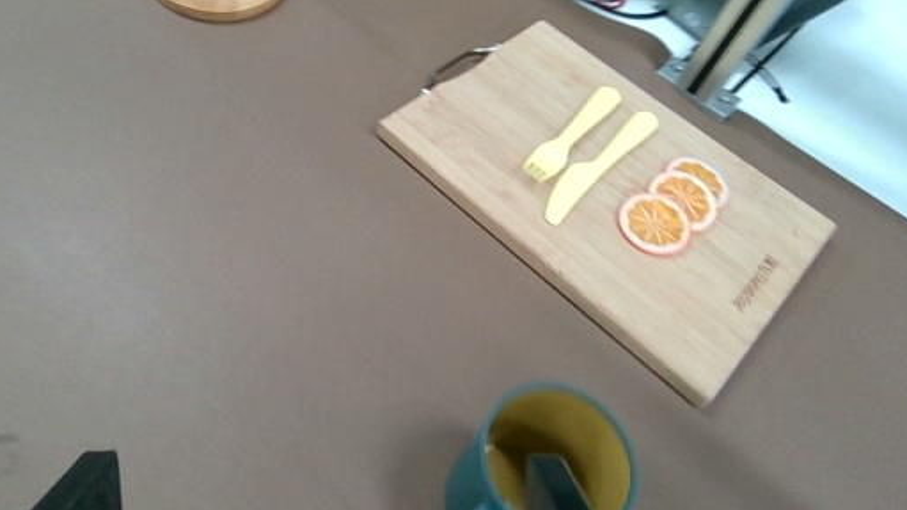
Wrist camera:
Operator: Compared with the cutting board at (x=689, y=310), is the cup at (x=544, y=416) on the right or the left in the picture?
Robot: left
Operator: In terms of width, is the cutting board at (x=689, y=310) smaller than 20 cm? Yes or no?
Robot: No.
Operator: Compared to the cup at (x=544, y=416), which way vertically is the cutting board at (x=689, y=310) in the image, down or up?
Robot: up
